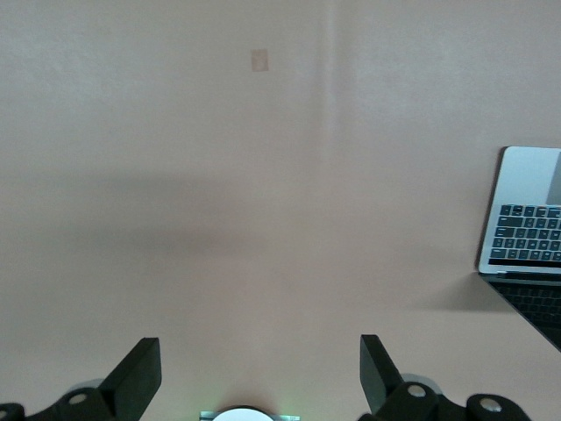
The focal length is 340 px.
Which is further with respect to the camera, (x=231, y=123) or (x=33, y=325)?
(x=33, y=325)

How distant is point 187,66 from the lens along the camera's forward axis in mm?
490

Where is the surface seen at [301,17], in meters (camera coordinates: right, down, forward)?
(0.026, -0.276, 0.472)

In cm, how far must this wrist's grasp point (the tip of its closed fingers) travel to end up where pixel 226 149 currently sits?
39.9

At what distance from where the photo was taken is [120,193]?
540mm

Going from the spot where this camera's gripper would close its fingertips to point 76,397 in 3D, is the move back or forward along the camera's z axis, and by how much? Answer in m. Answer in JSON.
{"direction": "back", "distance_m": 0.061}

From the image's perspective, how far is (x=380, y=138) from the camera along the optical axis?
51.5 cm

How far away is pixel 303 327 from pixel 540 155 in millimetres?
470

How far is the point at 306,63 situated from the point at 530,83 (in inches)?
12.99

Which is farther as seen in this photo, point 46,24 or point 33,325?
point 33,325

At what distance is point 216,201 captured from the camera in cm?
54.2

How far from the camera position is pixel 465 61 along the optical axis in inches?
19.11

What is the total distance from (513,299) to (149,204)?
581mm

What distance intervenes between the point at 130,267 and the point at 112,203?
11.4cm

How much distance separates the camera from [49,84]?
0.497 meters

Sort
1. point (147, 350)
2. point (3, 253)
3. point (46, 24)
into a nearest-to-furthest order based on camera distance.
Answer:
point (147, 350), point (46, 24), point (3, 253)

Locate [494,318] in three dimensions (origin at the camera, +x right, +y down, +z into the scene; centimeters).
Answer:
(37.4, 18.5, 59.6)

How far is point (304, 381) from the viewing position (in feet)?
2.072

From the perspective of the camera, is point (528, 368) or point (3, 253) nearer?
point (3, 253)

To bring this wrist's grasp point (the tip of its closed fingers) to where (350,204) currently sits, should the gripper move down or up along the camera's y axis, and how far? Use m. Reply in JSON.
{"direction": "up", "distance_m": 0.077}

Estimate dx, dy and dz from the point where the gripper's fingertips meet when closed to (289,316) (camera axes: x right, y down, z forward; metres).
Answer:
(0.022, 0.116, 0.431)

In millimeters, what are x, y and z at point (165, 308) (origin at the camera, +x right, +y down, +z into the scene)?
(-207, 164, 593)

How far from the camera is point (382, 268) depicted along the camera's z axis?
22.49 inches

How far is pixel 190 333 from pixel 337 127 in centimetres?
43.4

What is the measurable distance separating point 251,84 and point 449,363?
1.954ft

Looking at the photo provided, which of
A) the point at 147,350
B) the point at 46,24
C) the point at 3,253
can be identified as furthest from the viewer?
the point at 3,253

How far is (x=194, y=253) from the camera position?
1.856ft
